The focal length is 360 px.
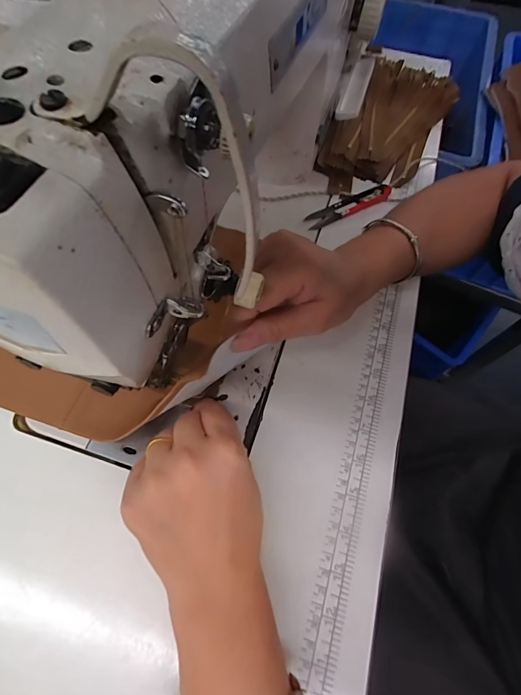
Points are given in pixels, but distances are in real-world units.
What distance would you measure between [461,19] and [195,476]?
39.73 inches

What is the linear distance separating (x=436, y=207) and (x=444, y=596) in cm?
36.0

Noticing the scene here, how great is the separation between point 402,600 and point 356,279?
29.3cm

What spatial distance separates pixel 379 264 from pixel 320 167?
0.195 metres

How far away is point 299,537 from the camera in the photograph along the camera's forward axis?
259 millimetres

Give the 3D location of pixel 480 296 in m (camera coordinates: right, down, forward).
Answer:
(0.426, -0.098, 0.693)

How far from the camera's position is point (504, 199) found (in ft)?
1.036

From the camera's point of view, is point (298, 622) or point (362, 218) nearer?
point (298, 622)

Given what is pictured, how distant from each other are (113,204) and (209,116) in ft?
0.152

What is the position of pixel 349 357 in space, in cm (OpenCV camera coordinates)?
(8.0, 0.8, 32.1)

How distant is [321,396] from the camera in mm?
305

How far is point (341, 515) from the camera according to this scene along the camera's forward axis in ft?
0.870

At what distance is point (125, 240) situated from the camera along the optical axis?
0.116 meters

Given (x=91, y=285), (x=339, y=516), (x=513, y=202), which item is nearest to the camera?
(x=91, y=285)

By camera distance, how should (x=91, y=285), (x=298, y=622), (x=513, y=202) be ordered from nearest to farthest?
(x=91, y=285) < (x=298, y=622) < (x=513, y=202)

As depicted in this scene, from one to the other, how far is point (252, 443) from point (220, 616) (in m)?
0.113

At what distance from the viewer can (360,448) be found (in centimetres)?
28.6

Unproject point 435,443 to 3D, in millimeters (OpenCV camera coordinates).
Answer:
(224, 122, 464)

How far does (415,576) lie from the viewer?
1.131ft

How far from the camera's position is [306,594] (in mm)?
244

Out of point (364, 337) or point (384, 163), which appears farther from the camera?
point (384, 163)

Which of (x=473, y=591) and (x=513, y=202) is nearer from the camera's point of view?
(x=513, y=202)

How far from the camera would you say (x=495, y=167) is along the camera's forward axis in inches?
13.61
